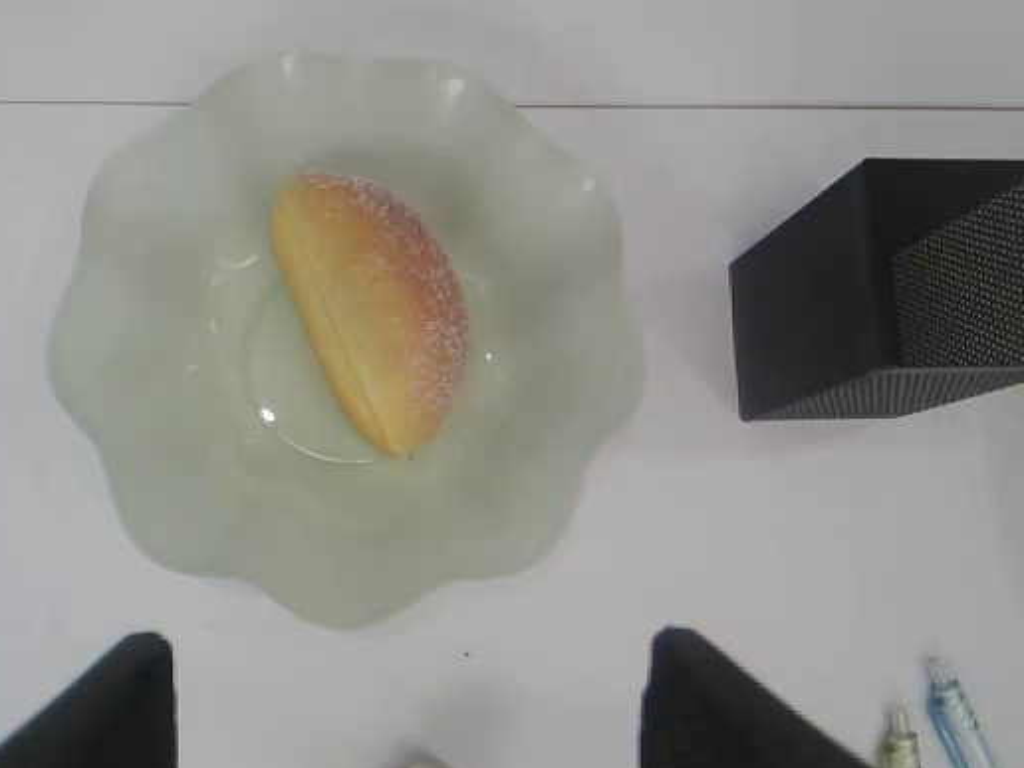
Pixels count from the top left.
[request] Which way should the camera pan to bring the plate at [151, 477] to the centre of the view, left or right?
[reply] Left.
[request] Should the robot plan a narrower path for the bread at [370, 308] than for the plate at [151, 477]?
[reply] Yes.
